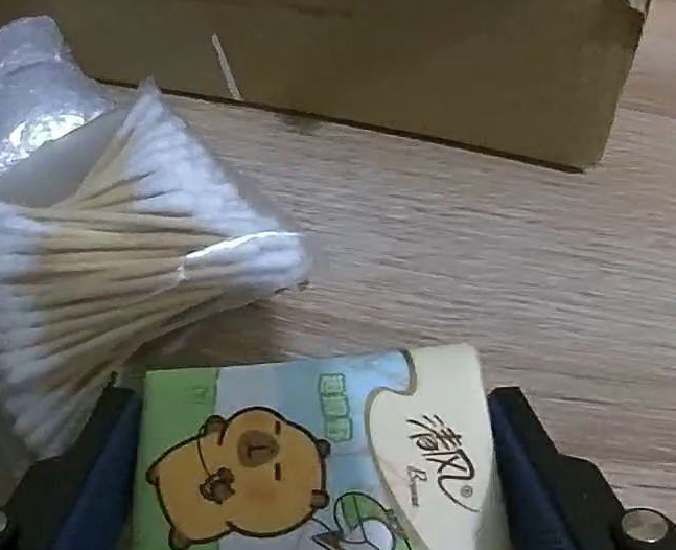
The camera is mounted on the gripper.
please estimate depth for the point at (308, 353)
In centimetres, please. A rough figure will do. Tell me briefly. Measured from the camera, the point at (308, 353) is 15 centimetres away.
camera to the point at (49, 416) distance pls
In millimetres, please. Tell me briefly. The distance between the lens and the point at (49, 416) is 117 millimetres.
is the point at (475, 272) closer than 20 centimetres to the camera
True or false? True
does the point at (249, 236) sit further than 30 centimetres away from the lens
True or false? False
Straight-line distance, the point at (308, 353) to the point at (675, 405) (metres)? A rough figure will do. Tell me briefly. The point at (675, 405) lies at a distance from the point at (308, 353) of about 0.09 metres.
